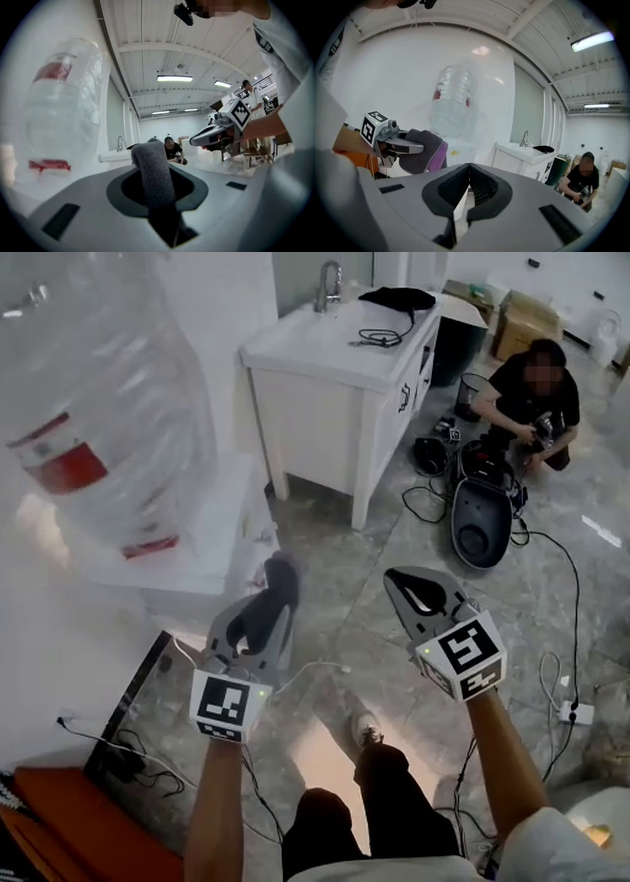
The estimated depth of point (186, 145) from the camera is 3.17 m.
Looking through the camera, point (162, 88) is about 2.90 m away.
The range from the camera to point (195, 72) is 2.11 m.
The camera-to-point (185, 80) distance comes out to 2.09 m.
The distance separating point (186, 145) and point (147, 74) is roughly 3.20 m.
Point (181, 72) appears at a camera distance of 2.14 m.
